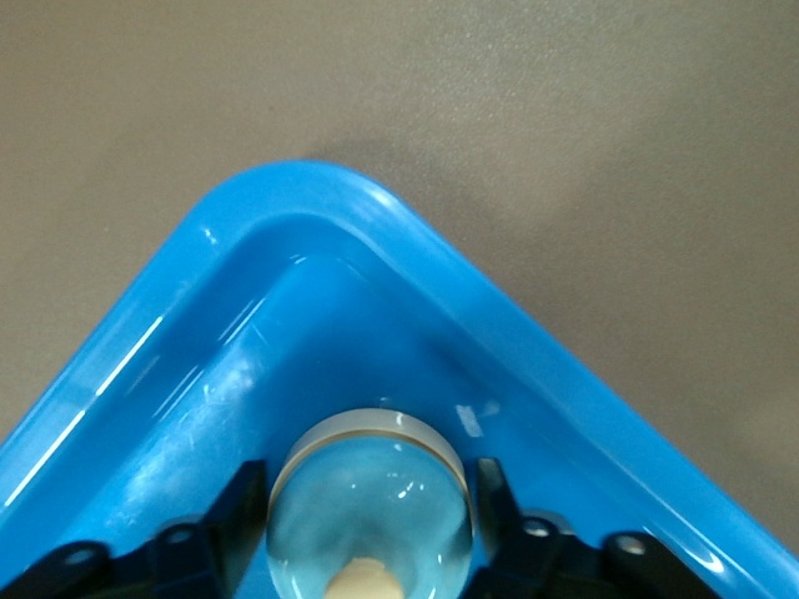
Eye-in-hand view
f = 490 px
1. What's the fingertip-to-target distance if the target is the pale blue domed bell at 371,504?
1.7 inches
